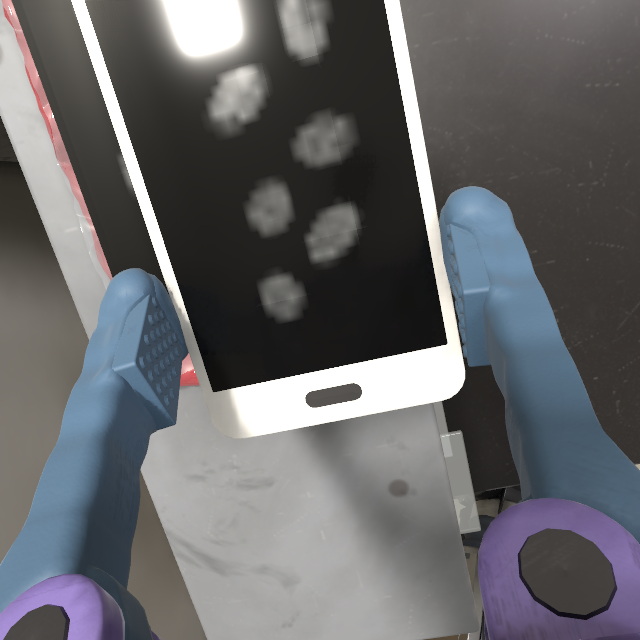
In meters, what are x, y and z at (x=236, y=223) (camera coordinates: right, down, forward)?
(-0.022, -0.026, 0.129)

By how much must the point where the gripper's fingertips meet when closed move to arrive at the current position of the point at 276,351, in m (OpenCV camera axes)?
(-0.008, 0.021, 0.004)

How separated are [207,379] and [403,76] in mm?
97

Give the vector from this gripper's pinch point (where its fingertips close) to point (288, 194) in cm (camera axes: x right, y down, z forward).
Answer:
(-0.4, -2.1, -0.9)

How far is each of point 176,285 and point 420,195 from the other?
0.071 metres

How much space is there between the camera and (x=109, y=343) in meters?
0.113

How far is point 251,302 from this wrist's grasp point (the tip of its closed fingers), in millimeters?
17

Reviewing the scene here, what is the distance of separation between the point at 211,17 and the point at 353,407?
0.108m

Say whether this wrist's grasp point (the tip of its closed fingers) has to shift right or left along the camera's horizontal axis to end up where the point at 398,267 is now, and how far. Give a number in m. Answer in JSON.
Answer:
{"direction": "right", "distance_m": 0.026}

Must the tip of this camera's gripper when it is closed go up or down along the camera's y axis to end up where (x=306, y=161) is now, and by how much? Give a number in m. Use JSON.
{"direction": "up", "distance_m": 0.029}

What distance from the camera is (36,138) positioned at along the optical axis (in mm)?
200

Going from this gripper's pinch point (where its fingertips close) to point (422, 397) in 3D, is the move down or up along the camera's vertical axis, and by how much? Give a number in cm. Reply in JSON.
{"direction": "down", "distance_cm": 3.5}

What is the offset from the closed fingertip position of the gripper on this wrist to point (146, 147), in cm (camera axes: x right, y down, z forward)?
(-4.1, -3.3, -1.0)

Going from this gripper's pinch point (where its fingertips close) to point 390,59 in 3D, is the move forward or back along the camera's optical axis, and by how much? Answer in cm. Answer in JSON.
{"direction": "back", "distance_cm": 1.9}

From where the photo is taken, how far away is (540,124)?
343mm

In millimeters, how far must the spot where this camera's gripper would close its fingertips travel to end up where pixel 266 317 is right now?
16

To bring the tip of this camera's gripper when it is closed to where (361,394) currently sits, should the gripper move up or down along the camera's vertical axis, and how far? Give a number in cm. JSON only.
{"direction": "down", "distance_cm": 3.4}

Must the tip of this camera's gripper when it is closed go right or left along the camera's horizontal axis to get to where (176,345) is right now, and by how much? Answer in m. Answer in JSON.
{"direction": "left", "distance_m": 0.036}

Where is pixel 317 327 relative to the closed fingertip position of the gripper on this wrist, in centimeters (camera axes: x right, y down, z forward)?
(0.4, 1.4, 0.1)

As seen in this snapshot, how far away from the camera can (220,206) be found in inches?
5.05
